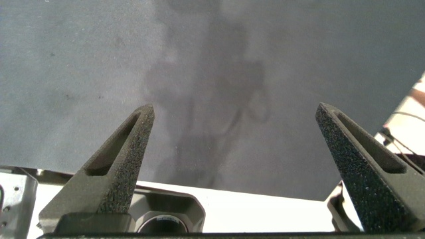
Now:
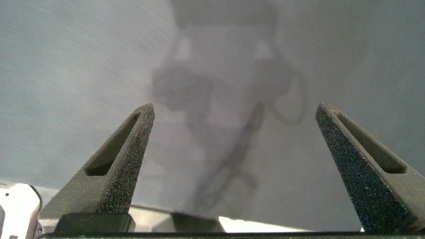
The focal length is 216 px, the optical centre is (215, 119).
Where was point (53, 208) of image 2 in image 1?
on the gripper
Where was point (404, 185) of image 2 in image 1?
on the gripper
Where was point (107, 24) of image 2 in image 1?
out of view
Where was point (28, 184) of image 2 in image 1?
out of view
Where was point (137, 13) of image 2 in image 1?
out of view
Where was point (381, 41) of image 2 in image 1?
out of view
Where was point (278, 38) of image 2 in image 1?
out of view
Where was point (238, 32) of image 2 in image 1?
out of view
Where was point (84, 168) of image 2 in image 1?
on the gripper
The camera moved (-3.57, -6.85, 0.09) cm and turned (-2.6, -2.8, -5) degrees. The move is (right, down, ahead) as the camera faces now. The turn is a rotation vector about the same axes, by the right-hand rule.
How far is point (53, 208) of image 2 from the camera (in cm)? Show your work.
Match in image 1: it moves with the camera, so can't triangulate
Depth by eye: about 6.4 cm
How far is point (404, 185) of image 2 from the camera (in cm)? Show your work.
Match in image 1: it moves with the camera, so can't triangulate
Depth by eye: about 7.2 cm
